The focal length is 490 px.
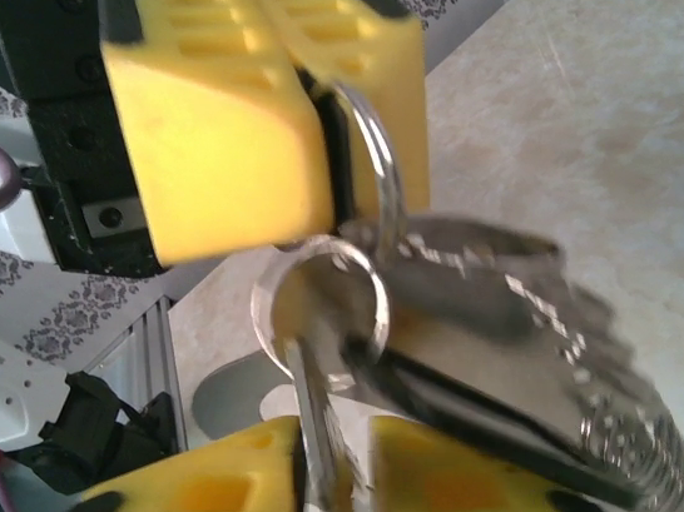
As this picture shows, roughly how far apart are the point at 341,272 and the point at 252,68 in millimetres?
30

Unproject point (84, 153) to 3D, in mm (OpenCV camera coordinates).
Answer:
(-64, -26, 121)

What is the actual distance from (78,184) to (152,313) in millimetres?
671

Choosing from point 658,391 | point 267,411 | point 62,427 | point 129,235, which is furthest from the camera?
point 267,411

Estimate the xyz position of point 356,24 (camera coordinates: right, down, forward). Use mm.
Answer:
(2, -38, 81)

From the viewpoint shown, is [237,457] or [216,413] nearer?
[237,457]

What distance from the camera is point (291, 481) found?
0.069 meters

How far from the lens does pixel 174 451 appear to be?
1.668 ft

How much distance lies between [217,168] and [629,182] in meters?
0.416

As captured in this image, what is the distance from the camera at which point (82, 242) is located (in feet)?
0.447

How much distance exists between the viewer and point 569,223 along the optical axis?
40.6 cm

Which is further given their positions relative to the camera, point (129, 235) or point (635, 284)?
point (635, 284)

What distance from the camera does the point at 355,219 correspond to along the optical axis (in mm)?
62

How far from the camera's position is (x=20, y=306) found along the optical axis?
2.276 feet

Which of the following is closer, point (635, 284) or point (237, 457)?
point (237, 457)

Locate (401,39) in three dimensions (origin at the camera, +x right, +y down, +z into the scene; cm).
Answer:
(0.9, -3.4, 7.6)

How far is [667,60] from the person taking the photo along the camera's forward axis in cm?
45.6

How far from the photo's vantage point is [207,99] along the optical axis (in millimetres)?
62

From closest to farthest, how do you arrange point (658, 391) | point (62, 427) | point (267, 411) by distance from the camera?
point (658, 391) → point (62, 427) → point (267, 411)

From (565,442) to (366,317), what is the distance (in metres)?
0.034

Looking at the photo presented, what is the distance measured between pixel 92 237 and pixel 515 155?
44.5cm

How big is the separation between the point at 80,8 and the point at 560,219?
1.282ft

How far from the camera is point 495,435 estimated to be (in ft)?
0.227
